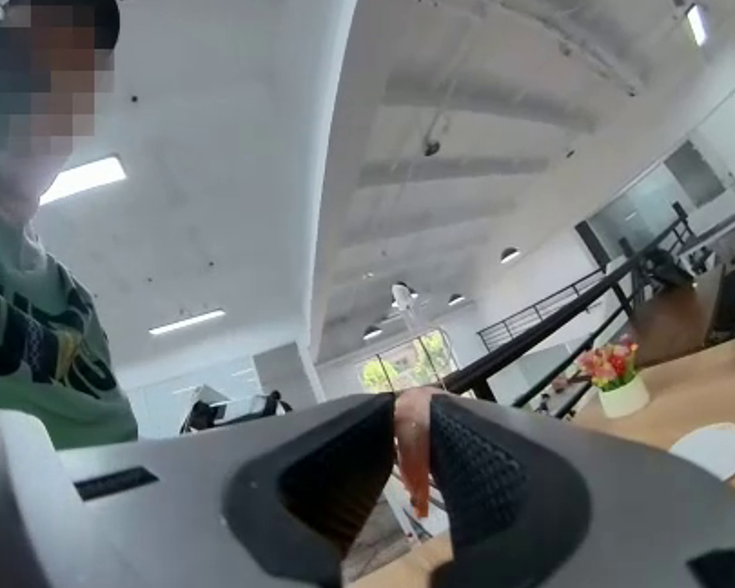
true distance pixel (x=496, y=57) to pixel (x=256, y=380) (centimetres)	622
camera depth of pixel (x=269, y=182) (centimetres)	327
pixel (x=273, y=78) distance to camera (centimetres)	202
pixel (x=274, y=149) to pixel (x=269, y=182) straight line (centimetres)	53
